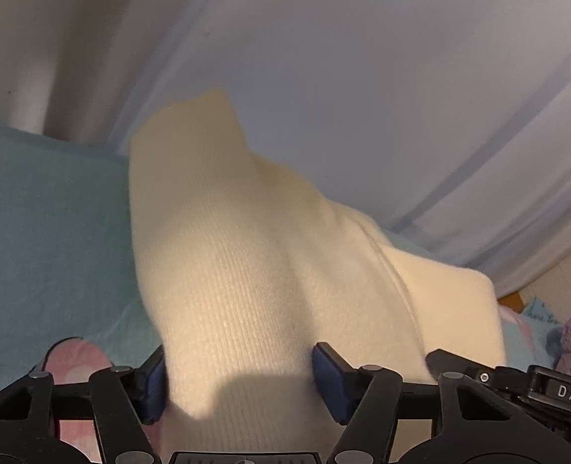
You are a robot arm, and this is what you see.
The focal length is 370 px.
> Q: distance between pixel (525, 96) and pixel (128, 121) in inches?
roughly 16 inches
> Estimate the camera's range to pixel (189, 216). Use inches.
roughly 6 inches
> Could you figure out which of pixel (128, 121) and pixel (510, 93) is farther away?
pixel (510, 93)
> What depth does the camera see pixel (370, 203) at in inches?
roughly 17 inches
